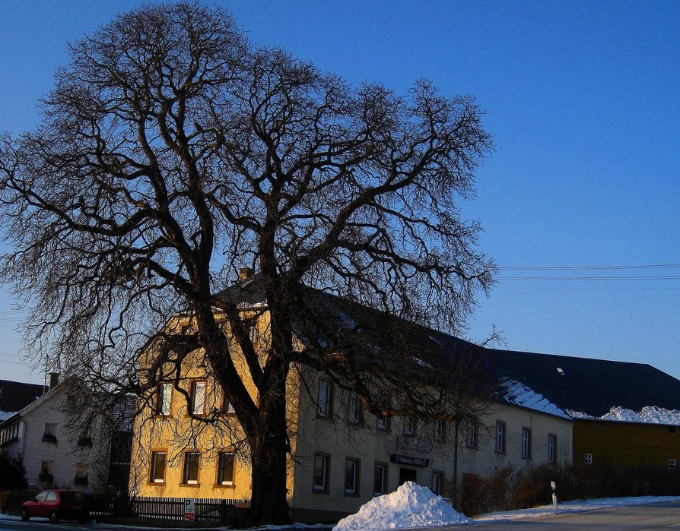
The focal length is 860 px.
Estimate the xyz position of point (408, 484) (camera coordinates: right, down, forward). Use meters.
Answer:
(2.17, 6.97, 27.27)

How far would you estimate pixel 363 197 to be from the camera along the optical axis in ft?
94.0

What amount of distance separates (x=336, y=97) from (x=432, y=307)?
26.4ft

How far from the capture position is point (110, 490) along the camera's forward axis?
1540 inches

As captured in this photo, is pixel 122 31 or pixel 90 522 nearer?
pixel 122 31

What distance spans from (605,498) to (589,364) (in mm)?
31418

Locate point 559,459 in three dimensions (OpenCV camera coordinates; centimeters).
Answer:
(1463, 1299, 5706)

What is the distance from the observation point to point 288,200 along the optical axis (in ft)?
94.4

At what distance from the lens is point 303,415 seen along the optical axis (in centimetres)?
3714

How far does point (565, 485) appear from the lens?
39242 mm

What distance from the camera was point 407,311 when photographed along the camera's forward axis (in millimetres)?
27582

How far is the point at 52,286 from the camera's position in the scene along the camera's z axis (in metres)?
25.9

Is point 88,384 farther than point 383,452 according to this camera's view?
No

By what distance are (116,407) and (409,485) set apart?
979 centimetres

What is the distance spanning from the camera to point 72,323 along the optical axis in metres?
26.1

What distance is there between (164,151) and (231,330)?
660 centimetres

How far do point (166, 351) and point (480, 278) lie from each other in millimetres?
10548

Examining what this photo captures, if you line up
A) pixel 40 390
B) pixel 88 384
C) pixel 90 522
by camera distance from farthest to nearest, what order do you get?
pixel 40 390, pixel 90 522, pixel 88 384

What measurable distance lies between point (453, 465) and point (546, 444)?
12545 millimetres

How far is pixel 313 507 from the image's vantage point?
3691 cm

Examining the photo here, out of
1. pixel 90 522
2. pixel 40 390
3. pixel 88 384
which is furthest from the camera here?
pixel 40 390

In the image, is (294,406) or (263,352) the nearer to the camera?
(263,352)

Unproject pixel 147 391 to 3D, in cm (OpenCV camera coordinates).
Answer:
(-629, 412, 2802)
